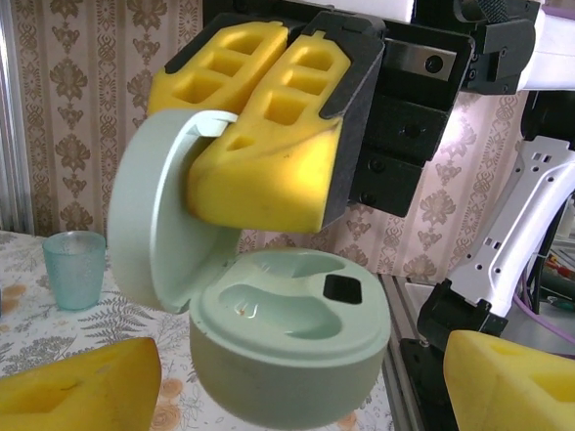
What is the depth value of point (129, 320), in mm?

Roughly 540 mm.

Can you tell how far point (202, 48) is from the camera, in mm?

It's about 113 mm away.

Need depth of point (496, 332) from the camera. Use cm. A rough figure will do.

Roughly 41 cm from the viewpoint.

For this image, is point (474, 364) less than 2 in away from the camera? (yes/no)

No

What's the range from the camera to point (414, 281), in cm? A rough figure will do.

That's 75 cm.

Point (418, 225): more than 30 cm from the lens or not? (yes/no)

Yes

